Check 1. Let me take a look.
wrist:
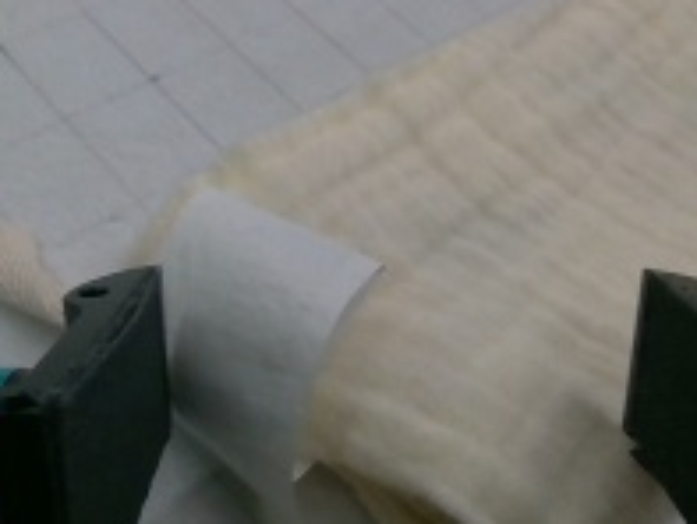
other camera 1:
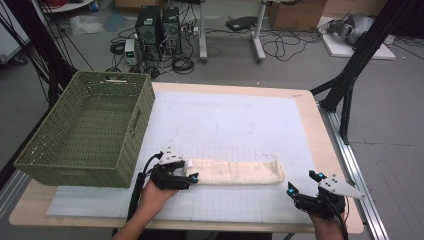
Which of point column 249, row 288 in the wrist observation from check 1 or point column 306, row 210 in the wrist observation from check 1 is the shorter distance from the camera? Point column 249, row 288 in the wrist observation from check 1 is nearer the lens.
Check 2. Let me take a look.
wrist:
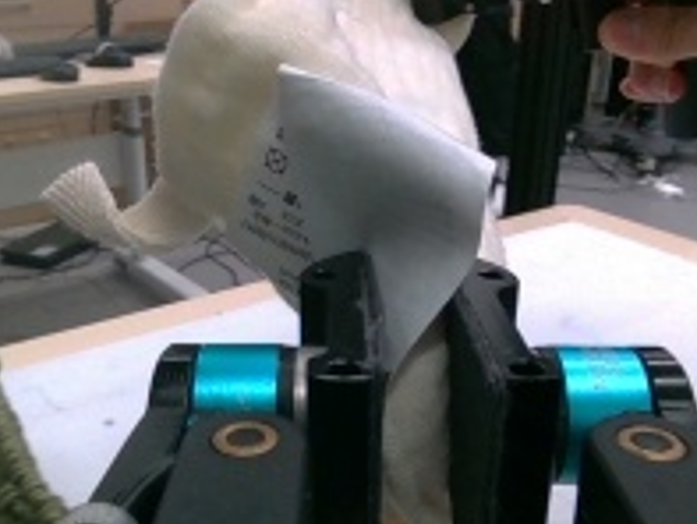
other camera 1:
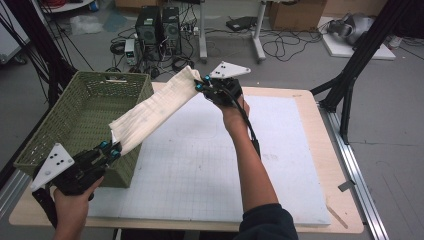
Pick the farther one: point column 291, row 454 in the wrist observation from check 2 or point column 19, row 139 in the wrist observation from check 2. That's point column 19, row 139 in the wrist observation from check 2.
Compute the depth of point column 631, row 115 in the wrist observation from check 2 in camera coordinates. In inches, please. It's about 145.8 in away.
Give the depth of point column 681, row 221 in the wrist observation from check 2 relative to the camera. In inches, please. I'd estimate 113.6 in.
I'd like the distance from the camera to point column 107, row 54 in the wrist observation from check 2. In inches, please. The camera is 67.0 in from point column 107, row 54 in the wrist observation from check 2.
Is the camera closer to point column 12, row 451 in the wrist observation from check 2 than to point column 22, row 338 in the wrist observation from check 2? yes
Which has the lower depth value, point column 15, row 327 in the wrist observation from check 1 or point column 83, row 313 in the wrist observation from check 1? It looks like point column 83, row 313 in the wrist observation from check 1 is nearer.
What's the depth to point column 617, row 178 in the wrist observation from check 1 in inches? That's 5.4 in.
